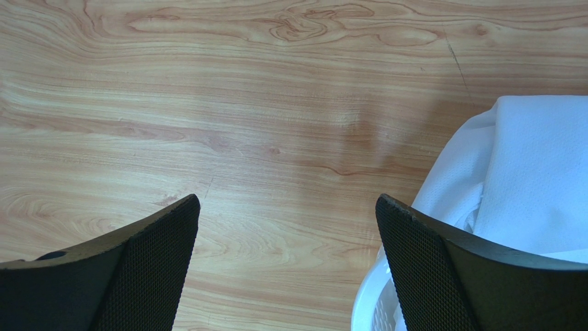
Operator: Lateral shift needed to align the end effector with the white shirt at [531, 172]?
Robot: right by 11.5cm
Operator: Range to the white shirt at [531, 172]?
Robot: about 13.9cm
